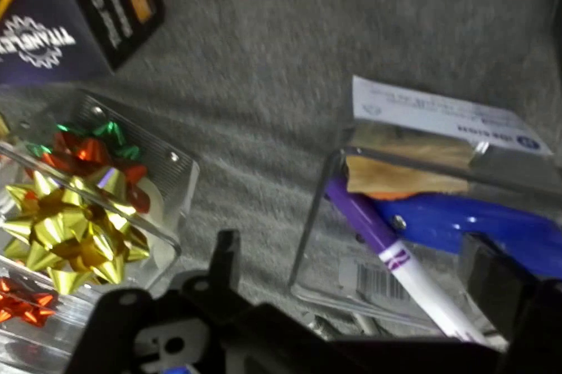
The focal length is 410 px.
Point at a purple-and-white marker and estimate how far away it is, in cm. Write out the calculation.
Position in the image: (353, 204)
Edge pixels: (393, 275), (414, 257)
Size in pixels = √((414 − 393)² + (275 − 257)²) = 28 px
True size ≈ 1.4 cm
Depth = focal length × true size / size in pixels = 410 × 1.4 / 28 = 20.5 cm
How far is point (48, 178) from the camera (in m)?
0.209
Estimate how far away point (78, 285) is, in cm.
22.1
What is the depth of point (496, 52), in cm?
19.8
